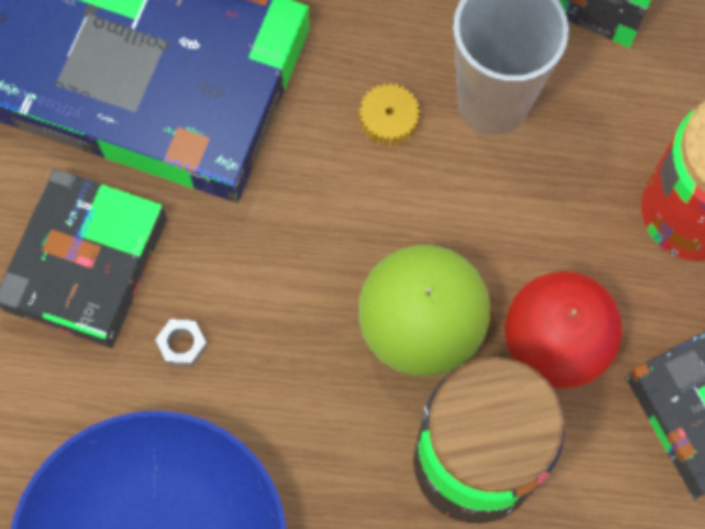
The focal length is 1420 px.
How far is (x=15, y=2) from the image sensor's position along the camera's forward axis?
0.919 meters

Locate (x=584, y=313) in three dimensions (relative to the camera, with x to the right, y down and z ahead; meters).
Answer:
(0.137, 0.029, 0.829)

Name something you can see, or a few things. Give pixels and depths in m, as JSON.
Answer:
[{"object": "gear", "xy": [389, 114], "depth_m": 0.935}, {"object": "box", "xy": [111, 49], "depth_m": 0.910}, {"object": "jar", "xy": [487, 440], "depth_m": 0.739}]

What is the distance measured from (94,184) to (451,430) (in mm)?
292

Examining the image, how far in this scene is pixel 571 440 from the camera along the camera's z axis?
87.3 cm

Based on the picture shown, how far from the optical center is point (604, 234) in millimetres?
912

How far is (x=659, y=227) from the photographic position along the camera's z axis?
2.900 feet

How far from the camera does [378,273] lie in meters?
0.842

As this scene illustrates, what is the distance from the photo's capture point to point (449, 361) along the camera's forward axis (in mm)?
836

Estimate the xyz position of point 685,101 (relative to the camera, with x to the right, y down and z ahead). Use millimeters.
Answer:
(223, -110, 940)

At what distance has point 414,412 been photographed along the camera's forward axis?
878 millimetres

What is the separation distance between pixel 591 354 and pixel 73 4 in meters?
0.392

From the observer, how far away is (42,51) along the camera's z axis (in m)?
0.909
